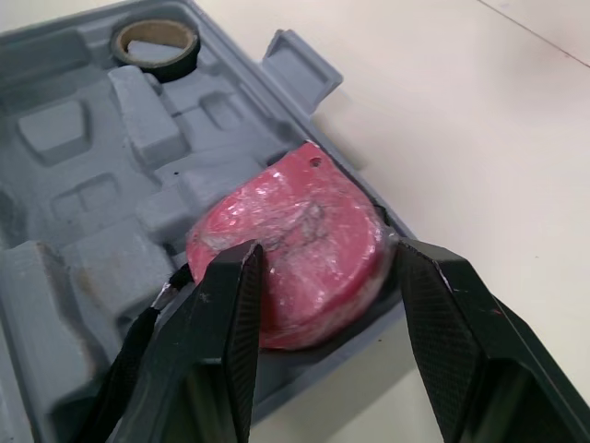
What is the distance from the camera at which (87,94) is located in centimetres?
16.5

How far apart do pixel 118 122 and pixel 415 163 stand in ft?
0.433

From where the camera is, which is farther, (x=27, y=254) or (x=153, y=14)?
(x=153, y=14)

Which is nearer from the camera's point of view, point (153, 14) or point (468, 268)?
point (468, 268)

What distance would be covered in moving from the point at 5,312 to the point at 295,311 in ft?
0.279

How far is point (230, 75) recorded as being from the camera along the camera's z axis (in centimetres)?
17.0

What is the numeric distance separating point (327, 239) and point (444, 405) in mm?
49

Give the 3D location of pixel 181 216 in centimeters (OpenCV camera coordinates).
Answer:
(-4.3, -0.3, 13.0)

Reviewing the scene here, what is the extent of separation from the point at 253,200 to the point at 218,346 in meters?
0.064

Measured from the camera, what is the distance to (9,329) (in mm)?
101

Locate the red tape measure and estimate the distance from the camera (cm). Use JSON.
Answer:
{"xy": [295, 240], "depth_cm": 10.5}

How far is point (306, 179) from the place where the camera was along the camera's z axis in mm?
119

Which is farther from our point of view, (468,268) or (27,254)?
(27,254)

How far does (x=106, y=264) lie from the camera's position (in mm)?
121

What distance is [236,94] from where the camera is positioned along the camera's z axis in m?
0.166

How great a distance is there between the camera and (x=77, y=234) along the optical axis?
12.6 centimetres

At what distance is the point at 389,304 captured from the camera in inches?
4.37

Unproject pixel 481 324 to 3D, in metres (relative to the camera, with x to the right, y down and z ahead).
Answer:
(0.032, 0.018, 0.063)
